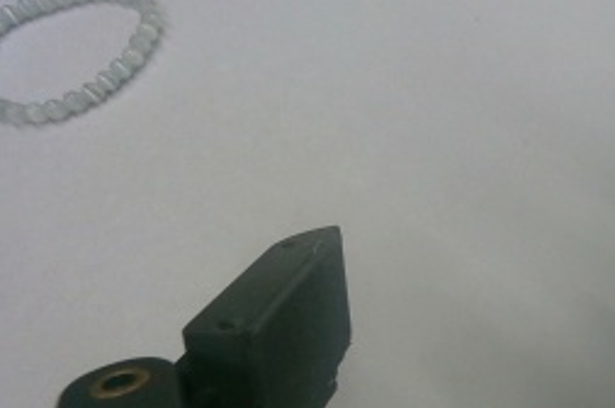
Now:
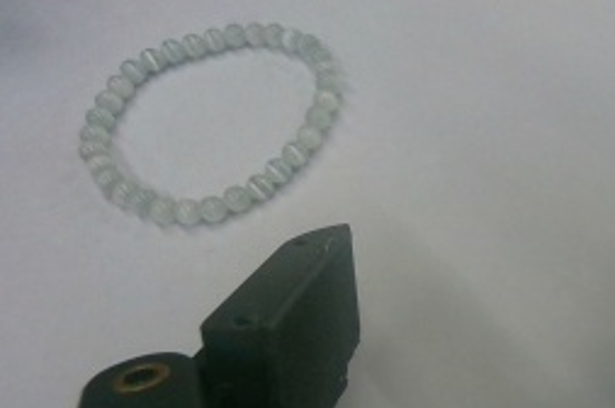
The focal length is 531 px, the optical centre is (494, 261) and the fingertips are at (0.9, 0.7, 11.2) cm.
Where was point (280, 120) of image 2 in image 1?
[112, 48]
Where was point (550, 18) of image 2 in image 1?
out of view
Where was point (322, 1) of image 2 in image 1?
out of view
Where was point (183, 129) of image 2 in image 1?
[36, 61]
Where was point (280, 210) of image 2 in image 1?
[112, 109]
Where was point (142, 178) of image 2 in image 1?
[0, 93]
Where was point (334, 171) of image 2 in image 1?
[156, 81]
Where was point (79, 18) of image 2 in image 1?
out of view
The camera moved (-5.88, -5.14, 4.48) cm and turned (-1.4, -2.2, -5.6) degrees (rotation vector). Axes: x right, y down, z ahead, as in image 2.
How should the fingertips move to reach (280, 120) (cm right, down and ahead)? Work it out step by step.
Match in image 1: (112, 48)
Lens distortion: small
With the camera's turn undone = (112, 48) rotated by (1.4, 2.2, 5.6) degrees = (161, 4)
Parallax in x = 161 - 280 = -119 px
Pixels from centre = 161 - 494 = -333 px
Depth = (focal length × move right - pixels from centre × move ahead) / parallax = (531 × (-5.88) - (-333) × 4.48) / (-119) = (-3122.28 - (-1491.84)) / (-119) = -1630.44 / (-119) = 13.7 cm
Right of the camera = (x - centre x) × depth / focal length = (280 - 494) × 13.7 / 531 = -5.5 cm
Down from the camera = (y - centre y) × depth / focal length = (120 - 261) × 13.7 / 531 = -3.6 cm
From the fingertips = (right, down, depth) - fingertips = (-5.5, -3.6, 13.7) - (0.9, 0.7, 11.2) = (-6.4, -4.3, 2.5) cm
Is that point where the fingertips would close? no
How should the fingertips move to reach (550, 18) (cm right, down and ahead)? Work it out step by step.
Match in image 1: out of view, so can't triangulate
Estimated depth ≈ 14.9 cm
Right of the camera = (x - centre x) × depth / focal length = (550 - 494) × 14.9 / 531 = 1.6 cm
Down from the camera = (y - centre y) × depth / focal length = (18 - 261) × 14.9 / 531 = -6.8 cm
From the fingertips = (right, down, depth) - fingertips = (1.6, -6.8, 14.9) - (0.9, 0.7, 11.2) = (0.7, -7.5, 3.7) cm
Is that point where the fingertips would close? no
